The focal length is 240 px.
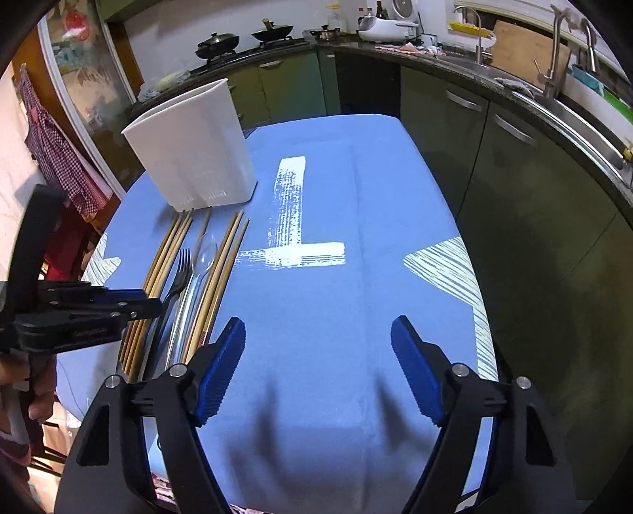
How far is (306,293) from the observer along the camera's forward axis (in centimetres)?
22.0

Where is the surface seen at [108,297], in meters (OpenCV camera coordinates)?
(-0.178, 0.032, 0.153)

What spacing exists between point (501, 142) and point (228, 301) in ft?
2.198

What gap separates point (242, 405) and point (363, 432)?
0.324 ft

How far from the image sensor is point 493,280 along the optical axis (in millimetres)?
638

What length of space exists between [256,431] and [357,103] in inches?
53.70

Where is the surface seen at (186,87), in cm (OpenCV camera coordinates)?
(-79.7, -107.3, 107.0)

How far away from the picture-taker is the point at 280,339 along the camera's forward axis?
0.199 m

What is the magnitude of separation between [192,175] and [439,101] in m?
0.723

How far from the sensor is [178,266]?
262 mm

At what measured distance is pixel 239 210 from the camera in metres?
0.301

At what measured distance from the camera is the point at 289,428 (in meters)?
0.154

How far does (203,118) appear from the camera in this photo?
19.9 centimetres

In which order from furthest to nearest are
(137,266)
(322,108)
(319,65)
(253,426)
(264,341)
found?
(322,108), (319,65), (137,266), (264,341), (253,426)

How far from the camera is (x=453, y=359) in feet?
0.535

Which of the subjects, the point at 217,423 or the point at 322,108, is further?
the point at 322,108

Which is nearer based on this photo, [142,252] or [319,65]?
[142,252]

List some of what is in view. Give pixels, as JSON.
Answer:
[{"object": "stove", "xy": [248, 54]}, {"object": "checked cloth", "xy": [59, 154]}, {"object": "steel faucet", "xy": [556, 51]}]
